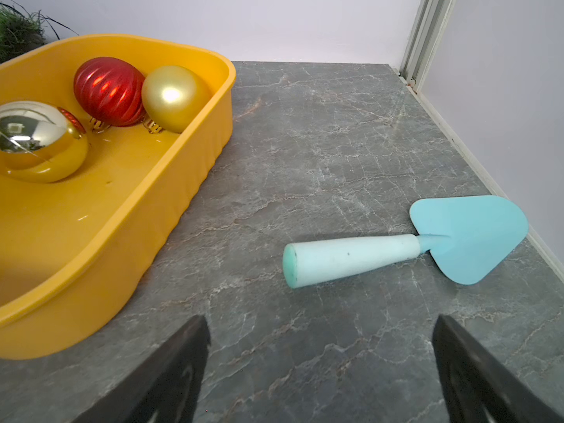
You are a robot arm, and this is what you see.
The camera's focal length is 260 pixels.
> If grasping right here misses the red bauble at (107, 85), should the retry be further to the left or right in the camera view?
Options: left | right
left
> To fix the centring error on the red bauble at (107, 85), should the camera be rotated left or right?
Options: left | right
left
